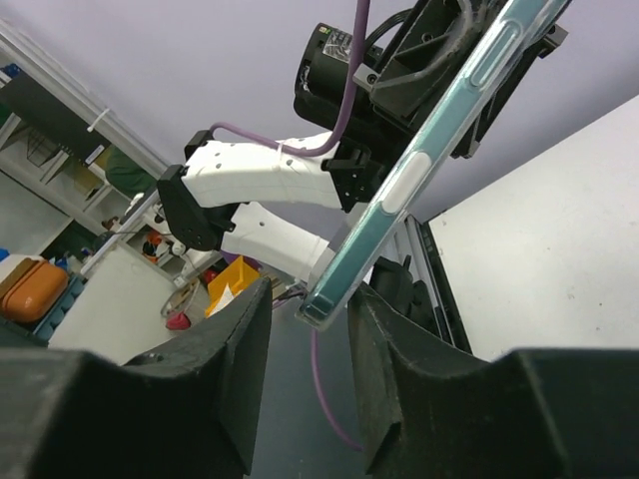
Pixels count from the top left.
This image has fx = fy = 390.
**Question:** From where the camera is, is point (x=286, y=464) the more distant one compared to point (x=476, y=80)?
**Answer:** yes

**Question:** Depth of point (x=221, y=422) from the viewer? Measure in cm. Number only.
**Answer:** 7.3

**Question:** Estimate, in the real 3D scene, the distance from point (x=464, y=426) to point (x=221, y=422). Measure in cm. Number only.
**Answer:** 4.6

**Question:** Which is farther away in this picture, point (x=487, y=122) or point (x=464, y=426)?
**Answer:** point (x=487, y=122)

**Question:** Checking: how far is point (x=36, y=224) from my camera right now? Measure in cm. Number only.
**Answer:** 272.4

**Question:** How far is point (x=36, y=224) located from point (x=286, y=464)? Measure in cm. Number only.
**Answer:** 288.9

